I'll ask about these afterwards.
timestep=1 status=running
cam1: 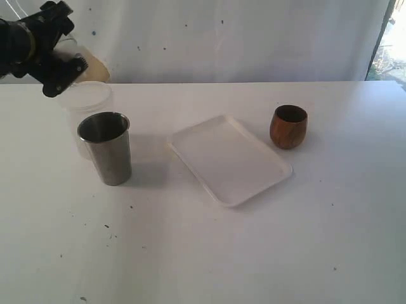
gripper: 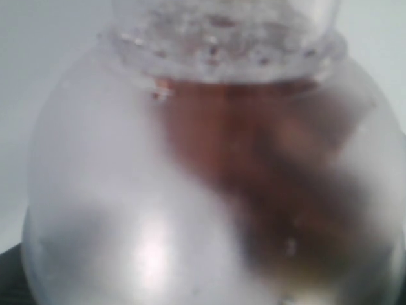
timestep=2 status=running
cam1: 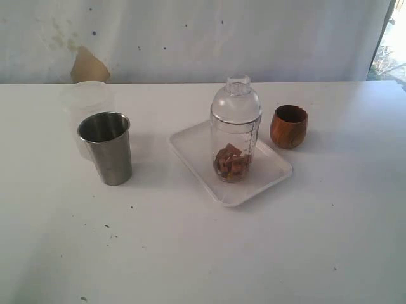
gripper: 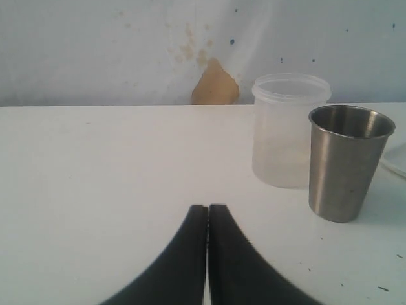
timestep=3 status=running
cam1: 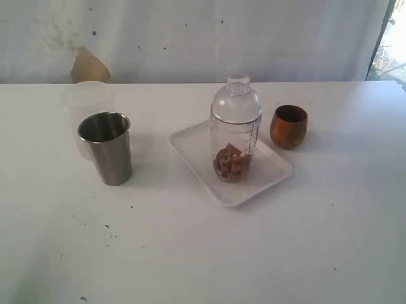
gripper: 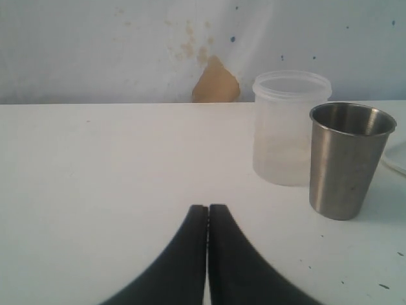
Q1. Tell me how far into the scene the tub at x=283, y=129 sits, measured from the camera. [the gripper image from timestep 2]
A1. Close to 15.5 in.

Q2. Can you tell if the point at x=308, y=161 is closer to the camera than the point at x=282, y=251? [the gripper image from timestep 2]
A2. No

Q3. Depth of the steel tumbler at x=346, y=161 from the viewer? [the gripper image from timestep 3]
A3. Maybe 12.8 in.

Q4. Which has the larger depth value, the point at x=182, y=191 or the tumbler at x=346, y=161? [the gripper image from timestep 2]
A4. Looks like the point at x=182, y=191.

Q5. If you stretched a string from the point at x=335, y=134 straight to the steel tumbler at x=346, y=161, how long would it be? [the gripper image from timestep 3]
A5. Looks like 1.4 in.

